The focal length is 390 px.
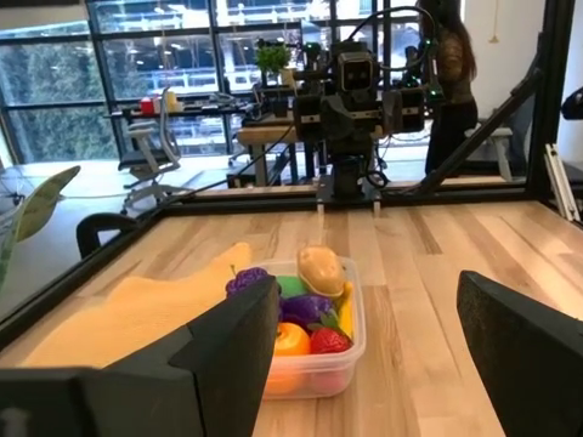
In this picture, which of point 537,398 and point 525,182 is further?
point 525,182

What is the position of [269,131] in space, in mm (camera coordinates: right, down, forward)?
(-109, -443, 2038)

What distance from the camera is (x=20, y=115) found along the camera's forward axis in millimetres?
4825

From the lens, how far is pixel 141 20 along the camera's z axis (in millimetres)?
4404

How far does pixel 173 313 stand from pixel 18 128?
5521 millimetres

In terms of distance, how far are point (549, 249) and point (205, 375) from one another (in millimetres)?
593

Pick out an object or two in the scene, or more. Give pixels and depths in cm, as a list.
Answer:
- tupperware (306, 328): 33.8 cm

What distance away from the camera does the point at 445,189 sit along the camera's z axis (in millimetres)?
769

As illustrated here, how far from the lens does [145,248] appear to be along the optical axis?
66.2cm

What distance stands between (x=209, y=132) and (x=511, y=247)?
388.2 cm

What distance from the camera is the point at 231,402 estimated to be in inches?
2.88

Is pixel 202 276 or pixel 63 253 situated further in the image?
pixel 63 253

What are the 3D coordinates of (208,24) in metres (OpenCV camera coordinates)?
(-0.876, -2.066, 4.305)

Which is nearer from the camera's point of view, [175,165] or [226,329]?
[226,329]

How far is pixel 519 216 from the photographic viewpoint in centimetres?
64.3

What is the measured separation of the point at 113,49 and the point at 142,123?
125.5 cm

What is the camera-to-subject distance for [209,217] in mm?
779

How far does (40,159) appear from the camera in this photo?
495.2cm
